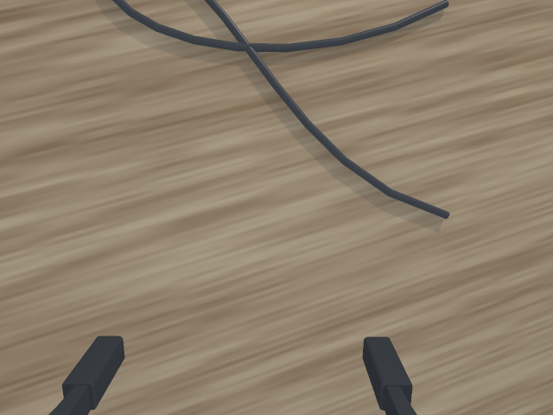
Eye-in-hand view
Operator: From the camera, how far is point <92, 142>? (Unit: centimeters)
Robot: Approx. 18.1 cm
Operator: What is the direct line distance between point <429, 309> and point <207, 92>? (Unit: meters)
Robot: Approx. 0.146 m
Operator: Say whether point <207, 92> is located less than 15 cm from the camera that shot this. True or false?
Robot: False
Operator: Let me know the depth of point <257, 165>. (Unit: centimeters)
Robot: Approx. 19.1 cm
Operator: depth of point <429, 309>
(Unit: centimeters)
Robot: Approx. 19.9 cm
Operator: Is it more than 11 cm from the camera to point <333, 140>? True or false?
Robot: True
